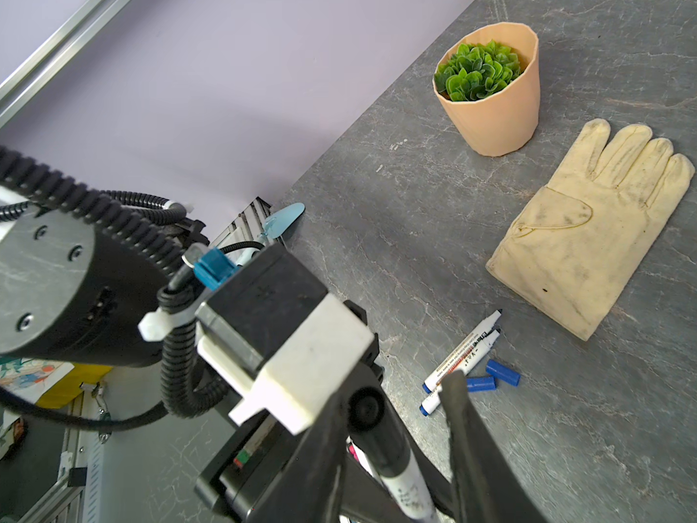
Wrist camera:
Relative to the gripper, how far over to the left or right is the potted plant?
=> About 11.9 centimeters right.
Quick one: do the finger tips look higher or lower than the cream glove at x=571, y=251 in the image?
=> The finger tips are lower in the image.
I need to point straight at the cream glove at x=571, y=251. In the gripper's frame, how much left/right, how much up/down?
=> Move 20.6 centimeters right and 11.1 centimeters down.
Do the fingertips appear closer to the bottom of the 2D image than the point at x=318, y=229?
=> Yes.
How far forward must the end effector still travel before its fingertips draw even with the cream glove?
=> It's 26.2 centimeters.
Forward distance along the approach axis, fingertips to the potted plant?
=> Looks like 38.5 centimeters.
